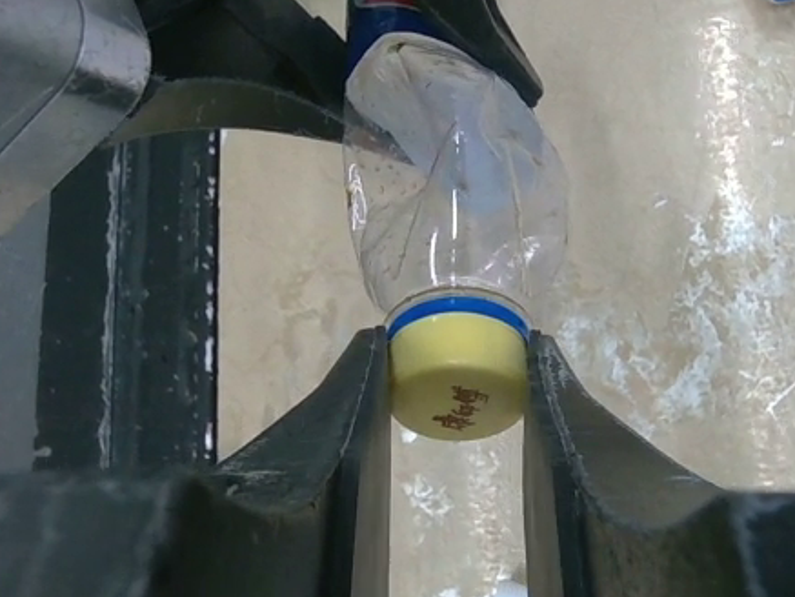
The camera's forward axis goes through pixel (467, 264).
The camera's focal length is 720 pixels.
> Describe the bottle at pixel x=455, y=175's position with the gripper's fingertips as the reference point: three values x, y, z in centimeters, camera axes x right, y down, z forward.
-0.1, -3.7, 0.6
